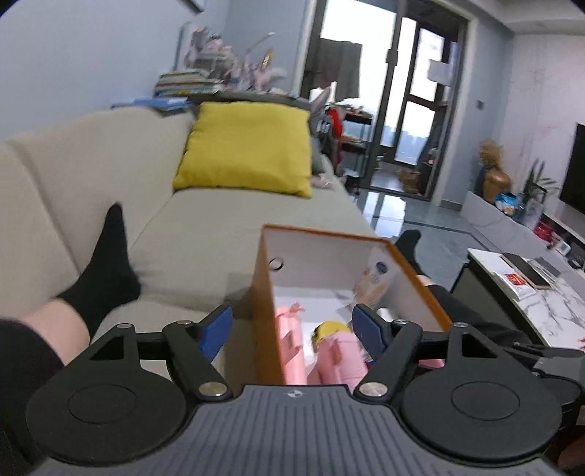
Distance from the spot at (447, 144) to the spot at (101, 196) (millimeters)?
Approximately 3119 mm.
Which one is closer up, the spot at (101, 196) or the spot at (447, 144)?
The spot at (101, 196).
Which lies at a shorter distance from the camera: the spot at (459, 308) or the spot at (249, 395)?
The spot at (249, 395).
So which is further, the spot at (150, 122) or the spot at (475, 176)?
The spot at (475, 176).
Quick one: depth of the spot at (351, 157) (millimeters)?
Approximately 2506 mm.
For the log: distance between the spot at (351, 157) and the spot at (459, 308) (millimeters)?
Approximately 2351 mm.
